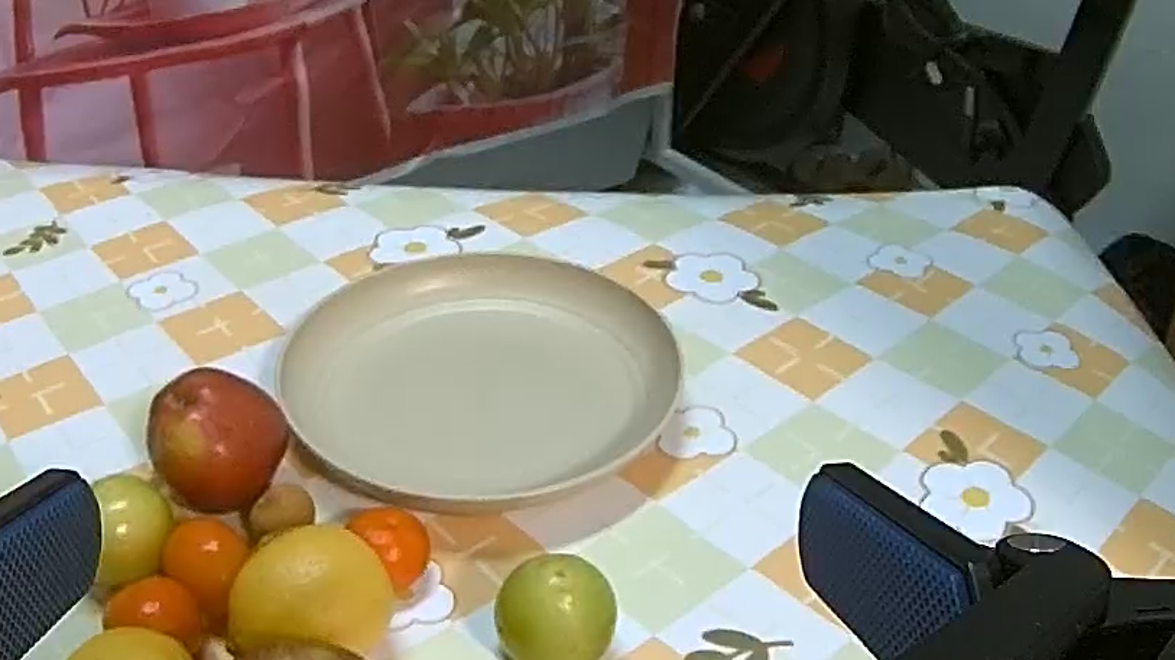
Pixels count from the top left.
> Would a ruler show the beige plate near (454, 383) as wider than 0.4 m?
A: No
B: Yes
A
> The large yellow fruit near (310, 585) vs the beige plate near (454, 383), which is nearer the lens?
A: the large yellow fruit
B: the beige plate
A
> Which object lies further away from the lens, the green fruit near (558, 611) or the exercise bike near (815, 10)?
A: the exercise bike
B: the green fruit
A
